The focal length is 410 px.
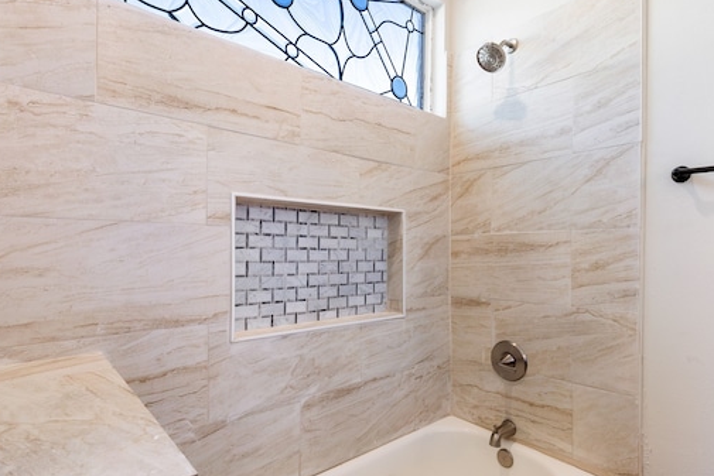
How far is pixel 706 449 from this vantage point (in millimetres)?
1145

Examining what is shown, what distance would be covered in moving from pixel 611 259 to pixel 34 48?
174 centimetres

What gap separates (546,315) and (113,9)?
1.66 meters

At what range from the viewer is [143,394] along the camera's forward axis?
3.70 ft

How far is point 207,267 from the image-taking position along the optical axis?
1242 millimetres

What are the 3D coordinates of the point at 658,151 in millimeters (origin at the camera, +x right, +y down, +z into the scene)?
(983, -281, 1285)

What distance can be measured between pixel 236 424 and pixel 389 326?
67cm

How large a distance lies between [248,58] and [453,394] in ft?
5.28

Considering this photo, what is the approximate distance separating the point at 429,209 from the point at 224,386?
3.53 feet

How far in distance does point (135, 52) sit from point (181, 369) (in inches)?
33.9

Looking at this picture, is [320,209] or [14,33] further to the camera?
[320,209]

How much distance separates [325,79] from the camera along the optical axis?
151 centimetres

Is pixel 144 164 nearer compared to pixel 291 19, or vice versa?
pixel 144 164

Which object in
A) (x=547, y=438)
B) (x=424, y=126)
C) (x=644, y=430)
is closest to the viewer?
(x=644, y=430)

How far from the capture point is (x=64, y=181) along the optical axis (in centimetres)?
106

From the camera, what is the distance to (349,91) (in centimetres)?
157

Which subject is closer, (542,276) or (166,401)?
(166,401)

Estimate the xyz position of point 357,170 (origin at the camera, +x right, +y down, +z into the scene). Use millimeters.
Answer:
(6, -254, 1578)

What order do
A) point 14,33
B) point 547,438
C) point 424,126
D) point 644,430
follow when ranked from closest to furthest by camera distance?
point 14,33, point 644,430, point 547,438, point 424,126

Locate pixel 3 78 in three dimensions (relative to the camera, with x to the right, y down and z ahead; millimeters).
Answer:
(-787, -355, 1012)

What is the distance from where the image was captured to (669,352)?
123 cm

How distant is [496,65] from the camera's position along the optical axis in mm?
1554

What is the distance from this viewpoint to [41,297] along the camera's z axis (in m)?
1.03
